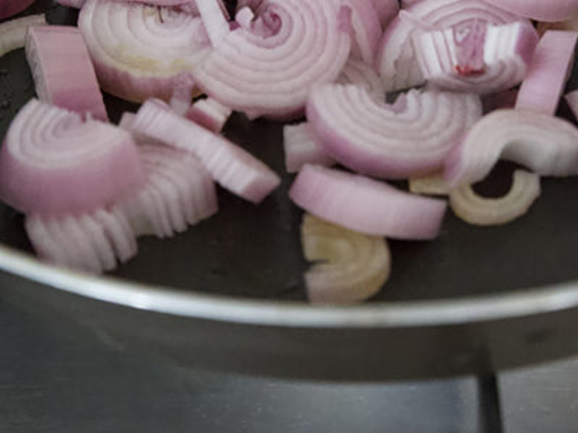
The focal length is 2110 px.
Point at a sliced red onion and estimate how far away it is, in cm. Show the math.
Pixel: (390, 128)
Opposite edges: (307, 123), (467, 129)
Size in pixels = sqrt((467 - 307)**2 + (129 - 123)**2) = 160 px
True size ~ 3.4 cm
Distance = focal length * true size / size in pixels = 2110 * 3.4 / 160 = 44.8 cm
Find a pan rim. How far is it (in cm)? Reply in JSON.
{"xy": [399, 310], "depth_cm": 37.3}
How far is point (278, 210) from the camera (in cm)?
45.2
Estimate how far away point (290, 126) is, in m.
0.463
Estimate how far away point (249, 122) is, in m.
0.470
